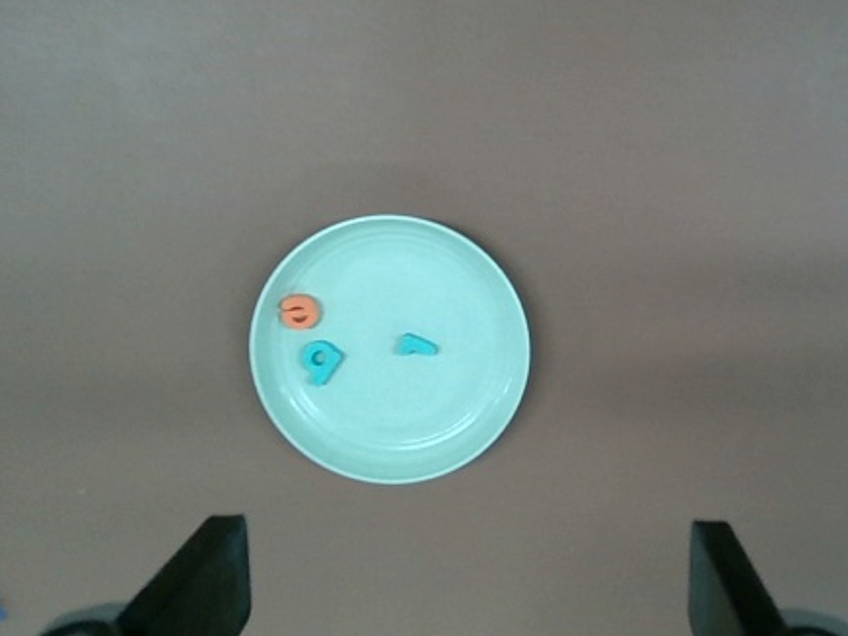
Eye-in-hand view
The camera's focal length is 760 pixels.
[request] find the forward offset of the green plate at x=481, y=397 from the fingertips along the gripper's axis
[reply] about 391 mm
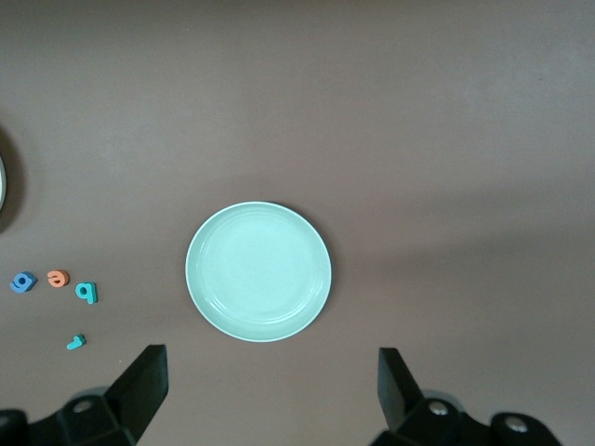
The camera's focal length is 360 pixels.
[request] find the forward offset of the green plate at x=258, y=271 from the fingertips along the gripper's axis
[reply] about 342 mm
